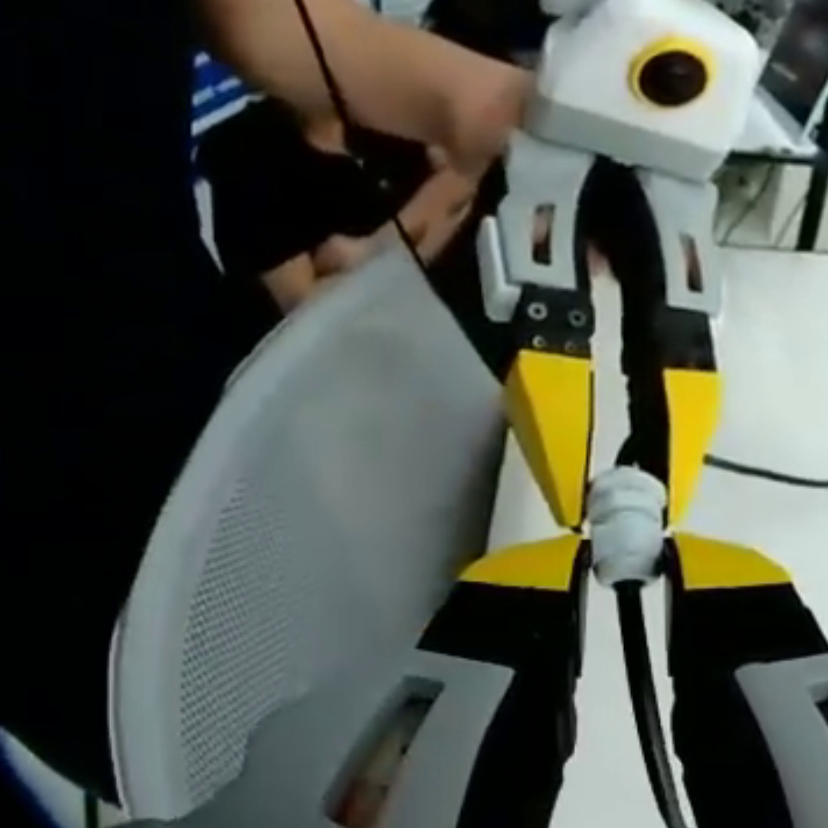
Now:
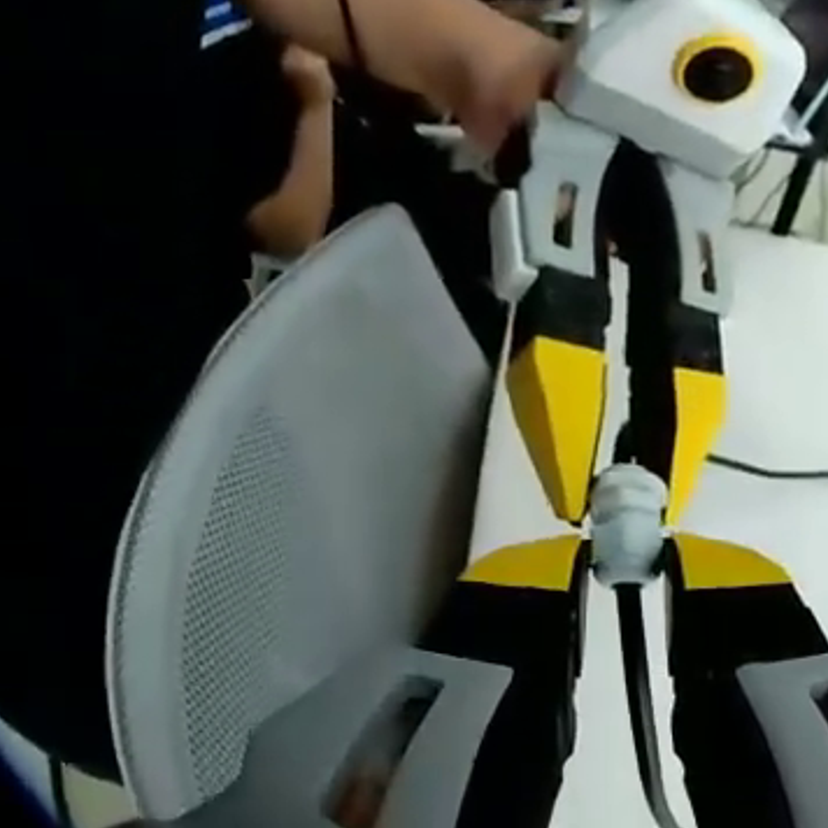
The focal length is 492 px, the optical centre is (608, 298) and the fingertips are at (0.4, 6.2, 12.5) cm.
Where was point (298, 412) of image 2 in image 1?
[310, 443]
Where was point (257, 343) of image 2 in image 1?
[264, 380]
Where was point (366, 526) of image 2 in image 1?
[380, 545]
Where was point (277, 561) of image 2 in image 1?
[288, 582]
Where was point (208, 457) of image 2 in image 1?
[216, 486]
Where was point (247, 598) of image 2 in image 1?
[256, 618]
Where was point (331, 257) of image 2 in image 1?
[336, 295]
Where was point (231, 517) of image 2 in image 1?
[239, 540]
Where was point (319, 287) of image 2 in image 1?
[325, 324]
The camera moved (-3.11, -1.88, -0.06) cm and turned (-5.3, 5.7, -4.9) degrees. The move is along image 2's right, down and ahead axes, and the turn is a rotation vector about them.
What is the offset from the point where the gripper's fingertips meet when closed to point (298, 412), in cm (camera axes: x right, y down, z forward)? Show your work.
Match in image 1: (310, 443)
Lens distortion: too large to triangulate
Depth by eye: about 22.4 cm
Right of the camera: about -16.8 cm
Down from the camera: about 6.2 cm
Offset = (right, down, depth) - fingertips = (-16.8, 6.2, 22.4) - (0.4, 6.2, 12.5) = (-17.2, 0.0, 9.9) cm
Is that point where the fingertips would close? no
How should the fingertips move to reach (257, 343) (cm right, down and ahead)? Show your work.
Match in image 1: (264, 380)
Lens distortion: too large to triangulate
Depth by eye: about 20.4 cm
Right of the camera: about -18.0 cm
Down from the camera: about 2.3 cm
Offset = (right, down, depth) - fingertips = (-18.0, 2.3, 20.4) - (0.4, 6.2, 12.5) = (-18.4, -3.9, 7.9) cm
Is that point where the fingertips would close? no
